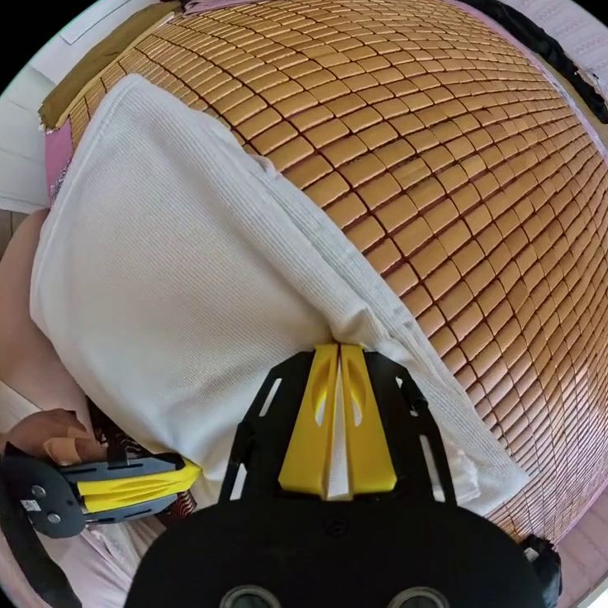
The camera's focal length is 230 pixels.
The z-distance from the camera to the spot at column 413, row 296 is 169 mm.
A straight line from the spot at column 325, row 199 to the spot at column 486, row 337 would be 182 mm long.
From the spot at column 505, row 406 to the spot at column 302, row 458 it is 237 mm.
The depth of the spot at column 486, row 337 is 167 mm.
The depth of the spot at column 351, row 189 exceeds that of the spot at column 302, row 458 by 105 mm.
